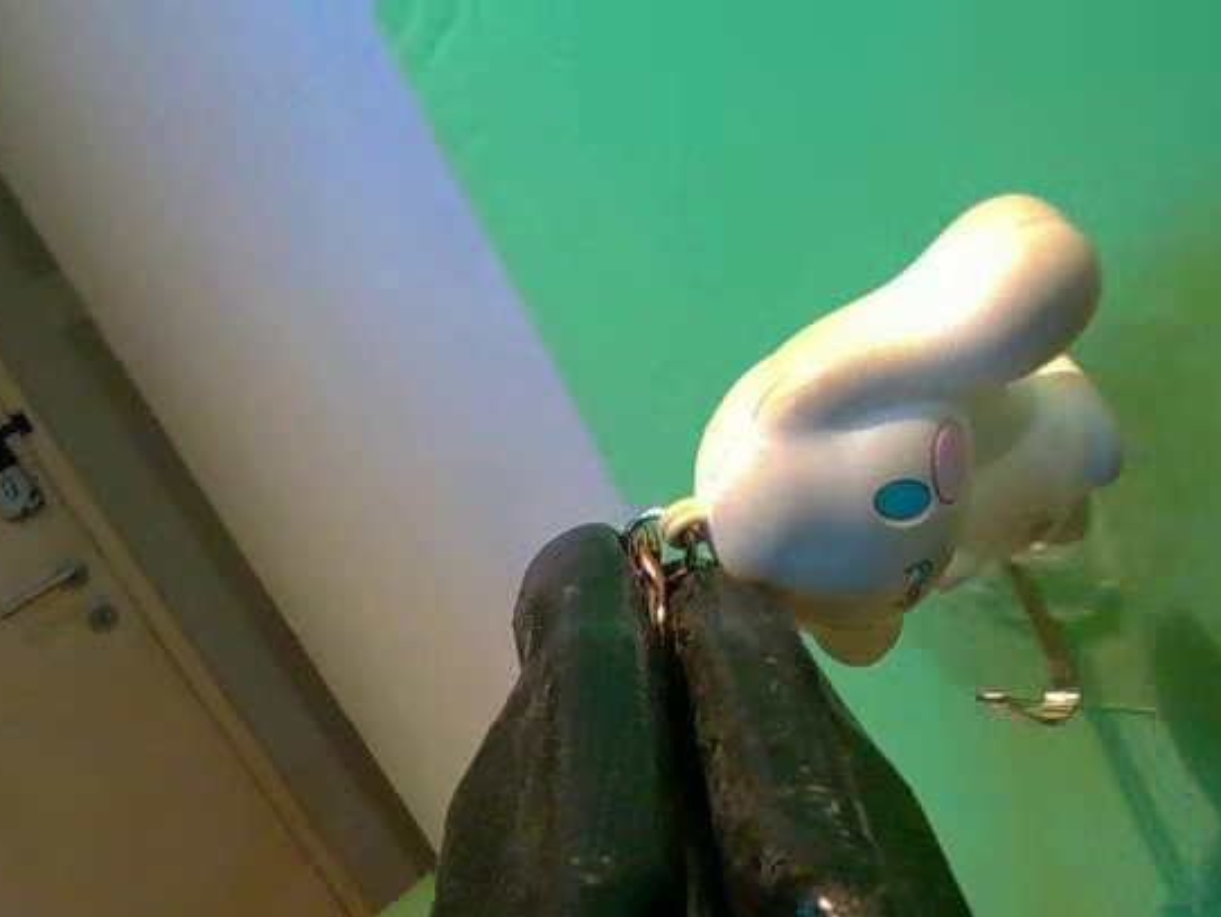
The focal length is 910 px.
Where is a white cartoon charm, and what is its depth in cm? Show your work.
Location: (899, 447)
Edges: (742, 577), (1082, 332)
Apparent size = sqrt((1082 - 742)^2 + (577 - 332)^2) = 419 px
Physical size: about 3.8 cm
Distance from the camera = focal length * physical size / apparent size = 910 * 3.8 / 419 = 8.3 cm
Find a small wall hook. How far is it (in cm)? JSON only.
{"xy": [1055, 706], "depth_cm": 12.7}
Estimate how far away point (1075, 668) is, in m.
0.121
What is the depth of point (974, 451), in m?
0.091
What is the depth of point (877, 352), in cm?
8.4
